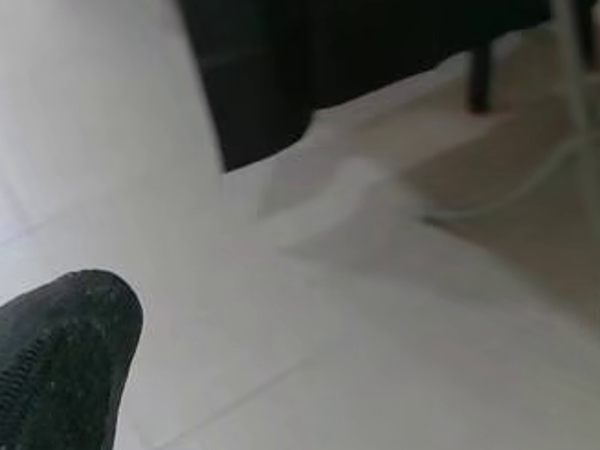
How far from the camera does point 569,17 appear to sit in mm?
799

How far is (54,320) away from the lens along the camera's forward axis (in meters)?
0.082

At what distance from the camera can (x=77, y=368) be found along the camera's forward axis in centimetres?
8.3

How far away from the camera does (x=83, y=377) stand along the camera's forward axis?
0.084m

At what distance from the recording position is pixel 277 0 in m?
0.999

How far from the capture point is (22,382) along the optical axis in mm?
74
